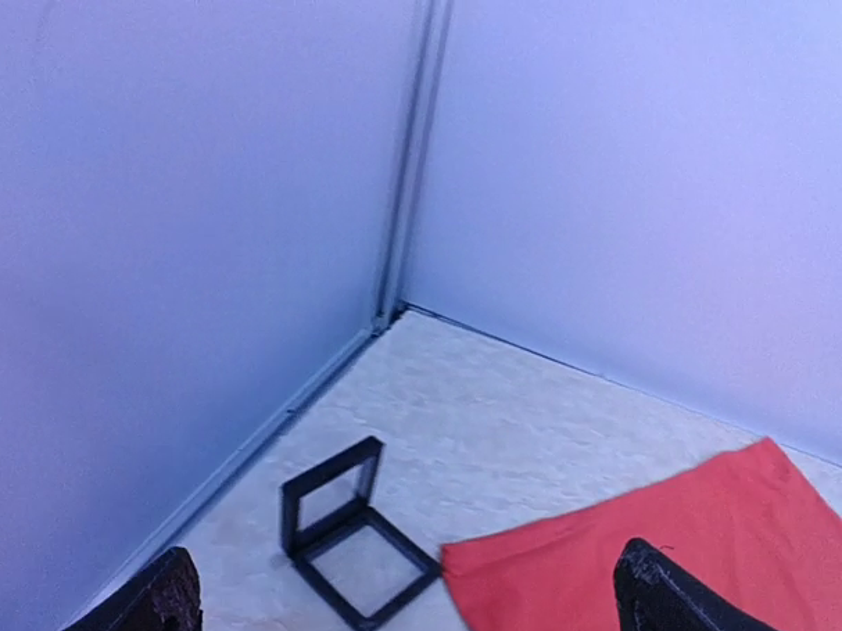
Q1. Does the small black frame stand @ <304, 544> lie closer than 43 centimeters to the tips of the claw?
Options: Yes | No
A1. Yes

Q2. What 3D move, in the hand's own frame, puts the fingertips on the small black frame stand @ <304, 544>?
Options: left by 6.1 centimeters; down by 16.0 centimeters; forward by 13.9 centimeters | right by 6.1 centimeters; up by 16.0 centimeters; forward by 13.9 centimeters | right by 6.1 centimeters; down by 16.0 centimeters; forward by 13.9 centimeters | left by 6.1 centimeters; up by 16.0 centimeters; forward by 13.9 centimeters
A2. left by 6.1 centimeters; down by 16.0 centimeters; forward by 13.9 centimeters

